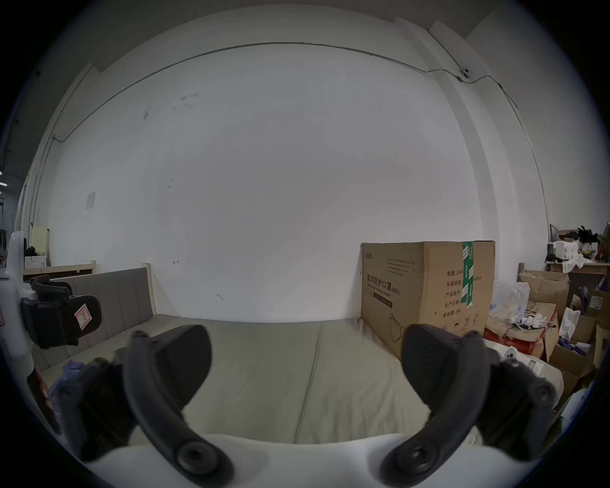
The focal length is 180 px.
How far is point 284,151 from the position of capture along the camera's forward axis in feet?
3.608

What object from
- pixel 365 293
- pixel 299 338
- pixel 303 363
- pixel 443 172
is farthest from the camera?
pixel 443 172

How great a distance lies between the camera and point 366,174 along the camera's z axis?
1.134 m

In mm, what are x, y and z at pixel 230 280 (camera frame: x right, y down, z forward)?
(-468, 225, 1065)

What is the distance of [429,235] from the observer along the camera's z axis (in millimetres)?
1165

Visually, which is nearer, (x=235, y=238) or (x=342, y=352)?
(x=342, y=352)

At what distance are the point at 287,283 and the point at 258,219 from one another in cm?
43.4

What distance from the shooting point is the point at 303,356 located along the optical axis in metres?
0.684

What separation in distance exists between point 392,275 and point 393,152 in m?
0.963

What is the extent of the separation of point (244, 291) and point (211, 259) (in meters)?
0.298

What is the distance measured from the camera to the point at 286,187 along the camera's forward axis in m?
1.099

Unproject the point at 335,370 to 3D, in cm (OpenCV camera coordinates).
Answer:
(11.6, 48.2, 57.8)

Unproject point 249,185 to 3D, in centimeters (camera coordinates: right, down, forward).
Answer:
(-35.2, -37.9, 108.1)

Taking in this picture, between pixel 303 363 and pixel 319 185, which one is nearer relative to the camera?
pixel 303 363

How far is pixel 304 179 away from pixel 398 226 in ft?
2.352

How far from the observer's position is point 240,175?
1.077 meters

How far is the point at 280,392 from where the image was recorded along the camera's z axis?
456mm

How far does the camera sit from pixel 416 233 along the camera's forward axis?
1.156 m

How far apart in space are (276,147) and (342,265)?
891 mm

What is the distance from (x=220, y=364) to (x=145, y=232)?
1.124 meters

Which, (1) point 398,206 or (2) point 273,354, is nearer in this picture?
(2) point 273,354

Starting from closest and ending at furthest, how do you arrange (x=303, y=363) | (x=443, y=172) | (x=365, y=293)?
(x=303, y=363) → (x=365, y=293) → (x=443, y=172)

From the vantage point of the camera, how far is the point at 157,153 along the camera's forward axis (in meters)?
1.021
